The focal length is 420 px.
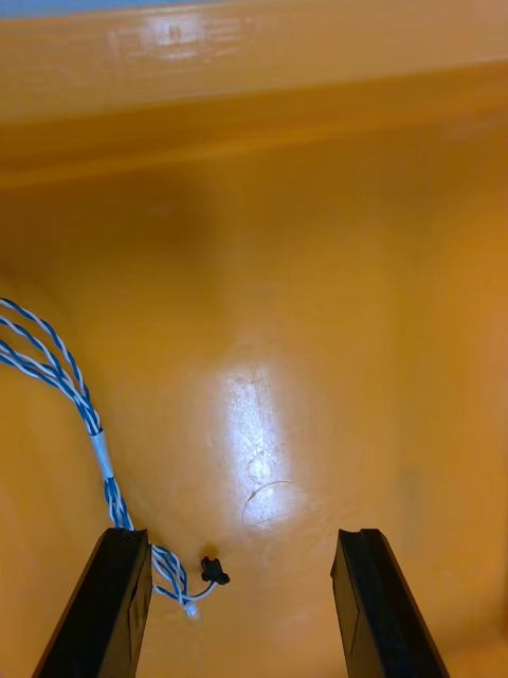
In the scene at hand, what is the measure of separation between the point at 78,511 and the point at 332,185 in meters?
0.159

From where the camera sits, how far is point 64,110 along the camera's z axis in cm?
12.4

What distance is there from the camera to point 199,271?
14.9cm

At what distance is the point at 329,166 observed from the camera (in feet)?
0.490

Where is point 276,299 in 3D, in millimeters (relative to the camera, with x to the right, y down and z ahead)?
(12, -15, 159)

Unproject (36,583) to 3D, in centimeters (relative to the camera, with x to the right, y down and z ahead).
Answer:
(-8.6, 10.1, 17.1)

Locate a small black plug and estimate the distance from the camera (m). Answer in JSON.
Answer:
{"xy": [216, 573], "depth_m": 0.183}

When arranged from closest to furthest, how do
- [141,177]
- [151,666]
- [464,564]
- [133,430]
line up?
[141,177], [133,430], [151,666], [464,564]

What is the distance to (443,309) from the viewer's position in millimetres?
177

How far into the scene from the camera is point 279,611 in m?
0.206

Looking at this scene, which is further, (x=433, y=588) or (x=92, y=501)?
(x=433, y=588)

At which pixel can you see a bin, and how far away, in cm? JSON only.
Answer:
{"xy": [370, 319], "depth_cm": 17.0}

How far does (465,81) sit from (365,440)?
0.146 meters

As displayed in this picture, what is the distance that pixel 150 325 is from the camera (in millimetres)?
151

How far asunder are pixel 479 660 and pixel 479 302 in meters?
0.235

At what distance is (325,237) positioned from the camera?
15.6 cm

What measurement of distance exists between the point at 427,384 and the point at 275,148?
0.119 metres

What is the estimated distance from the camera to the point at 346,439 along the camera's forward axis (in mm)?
185

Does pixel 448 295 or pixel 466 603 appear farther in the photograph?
pixel 466 603
